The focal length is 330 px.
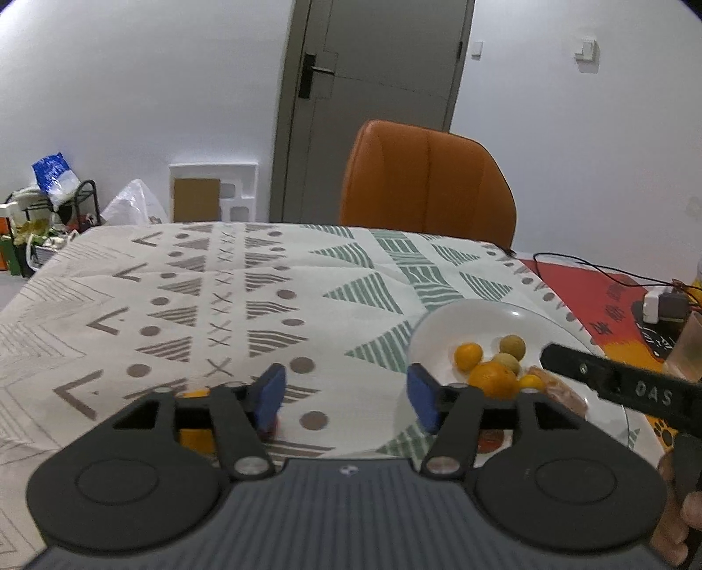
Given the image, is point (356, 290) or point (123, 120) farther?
point (123, 120)

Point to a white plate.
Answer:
[474, 316]

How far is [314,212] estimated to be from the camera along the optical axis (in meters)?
1.66

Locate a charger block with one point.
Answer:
(663,305)

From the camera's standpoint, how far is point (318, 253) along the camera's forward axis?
385mm

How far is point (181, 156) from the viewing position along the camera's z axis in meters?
1.35

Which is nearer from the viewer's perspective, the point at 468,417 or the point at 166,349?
the point at 468,417

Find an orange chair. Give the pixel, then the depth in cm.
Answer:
[428, 184], 73.7 cm

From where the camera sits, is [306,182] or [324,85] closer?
[324,85]

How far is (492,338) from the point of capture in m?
0.28

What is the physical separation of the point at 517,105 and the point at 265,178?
3.967 ft

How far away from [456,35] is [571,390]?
1.78 meters

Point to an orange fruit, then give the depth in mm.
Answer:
(195, 439), 155 mm

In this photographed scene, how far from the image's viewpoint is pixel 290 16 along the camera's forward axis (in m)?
1.08

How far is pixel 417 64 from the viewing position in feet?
4.29

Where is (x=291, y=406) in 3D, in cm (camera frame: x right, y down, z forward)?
(-3.8, 7.7, 21.2)

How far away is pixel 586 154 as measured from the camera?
75.1cm

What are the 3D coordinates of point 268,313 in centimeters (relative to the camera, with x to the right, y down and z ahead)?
(-7.0, 1.8, 28.0)

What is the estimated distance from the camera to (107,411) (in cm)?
16.7

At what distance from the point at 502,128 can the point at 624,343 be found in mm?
1129

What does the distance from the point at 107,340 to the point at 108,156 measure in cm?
162.3

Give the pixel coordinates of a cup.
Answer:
(687, 347)
